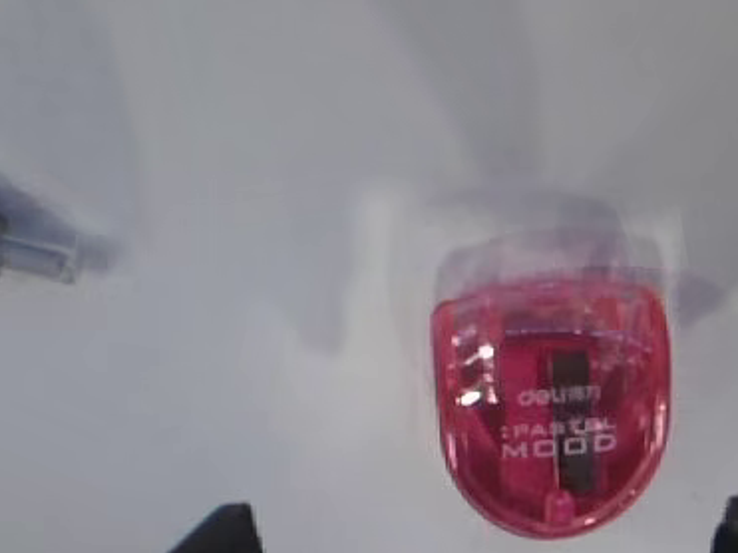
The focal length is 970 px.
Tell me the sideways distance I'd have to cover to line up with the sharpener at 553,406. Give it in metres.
Right 0.011 m

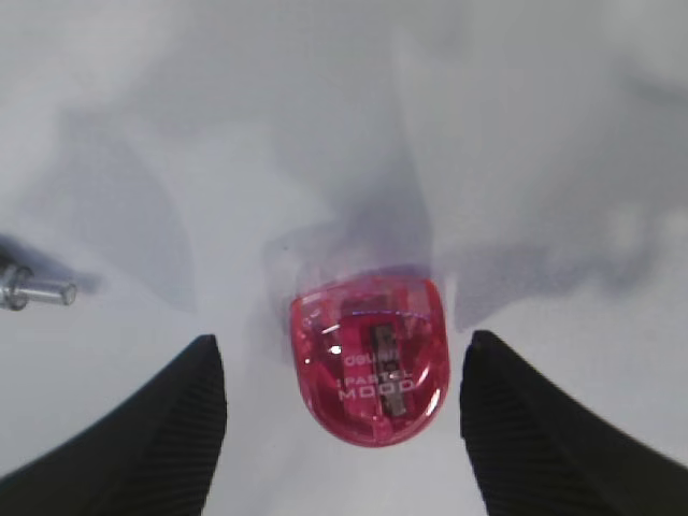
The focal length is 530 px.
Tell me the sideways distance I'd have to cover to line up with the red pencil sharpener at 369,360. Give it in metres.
Right 0.006 m

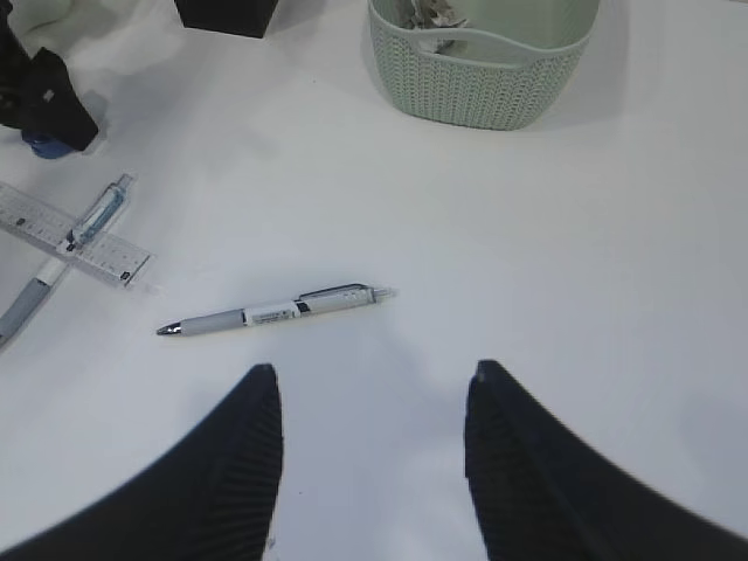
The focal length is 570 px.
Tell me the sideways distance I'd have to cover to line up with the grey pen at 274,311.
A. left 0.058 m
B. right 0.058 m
A

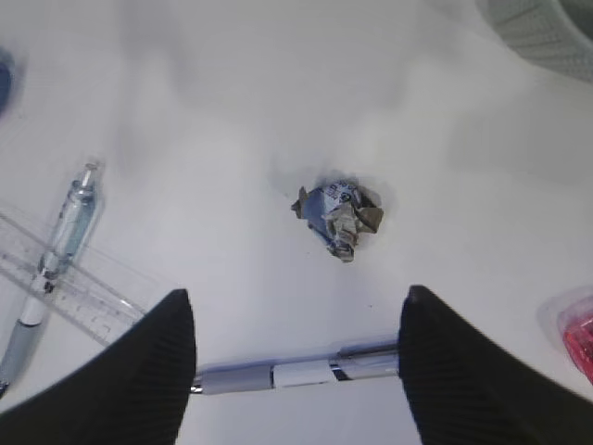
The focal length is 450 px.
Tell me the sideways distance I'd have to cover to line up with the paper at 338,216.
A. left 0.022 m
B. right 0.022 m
B

